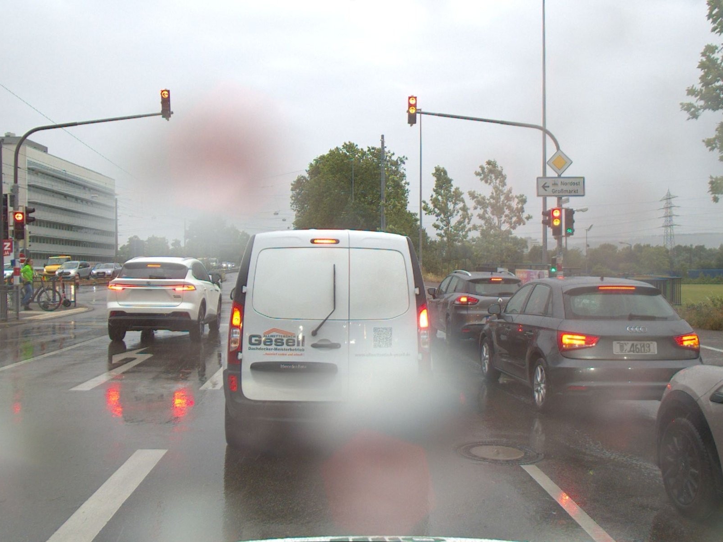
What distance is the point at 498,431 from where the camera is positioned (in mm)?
5809

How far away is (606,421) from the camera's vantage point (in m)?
7.23

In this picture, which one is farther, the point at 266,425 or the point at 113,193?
the point at 113,193

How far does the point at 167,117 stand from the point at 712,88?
50.1ft

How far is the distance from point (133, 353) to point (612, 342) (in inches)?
327

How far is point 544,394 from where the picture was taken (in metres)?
7.38

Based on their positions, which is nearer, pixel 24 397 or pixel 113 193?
pixel 113 193

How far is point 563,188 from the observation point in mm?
23231

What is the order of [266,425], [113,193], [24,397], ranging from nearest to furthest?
[266,425] → [113,193] → [24,397]

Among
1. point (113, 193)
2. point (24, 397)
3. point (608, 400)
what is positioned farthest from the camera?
point (24, 397)

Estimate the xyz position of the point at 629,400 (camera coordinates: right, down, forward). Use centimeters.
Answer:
(266, 122, 729)

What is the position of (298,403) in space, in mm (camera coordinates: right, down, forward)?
(-486, 979, 5653)

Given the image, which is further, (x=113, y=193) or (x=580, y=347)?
(x=113, y=193)

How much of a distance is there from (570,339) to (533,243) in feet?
54.0

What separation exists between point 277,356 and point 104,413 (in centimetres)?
929

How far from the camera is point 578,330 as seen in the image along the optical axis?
23.9 ft

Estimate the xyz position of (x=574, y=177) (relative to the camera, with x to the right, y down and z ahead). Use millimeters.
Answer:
(6755, -2837, 23294)

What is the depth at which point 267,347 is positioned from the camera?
18.8 ft

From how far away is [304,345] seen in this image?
226 inches

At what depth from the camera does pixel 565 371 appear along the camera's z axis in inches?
289

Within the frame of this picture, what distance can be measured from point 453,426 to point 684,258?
19112mm

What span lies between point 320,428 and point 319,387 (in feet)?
0.99

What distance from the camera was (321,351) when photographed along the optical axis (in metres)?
5.73
